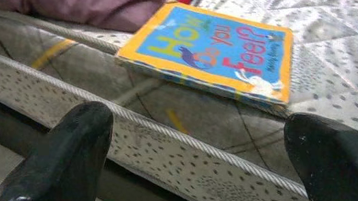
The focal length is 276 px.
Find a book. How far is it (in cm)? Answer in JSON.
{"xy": [210, 50], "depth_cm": 33.8}
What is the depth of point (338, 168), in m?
0.071
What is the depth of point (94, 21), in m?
0.383
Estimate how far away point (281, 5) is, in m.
0.465
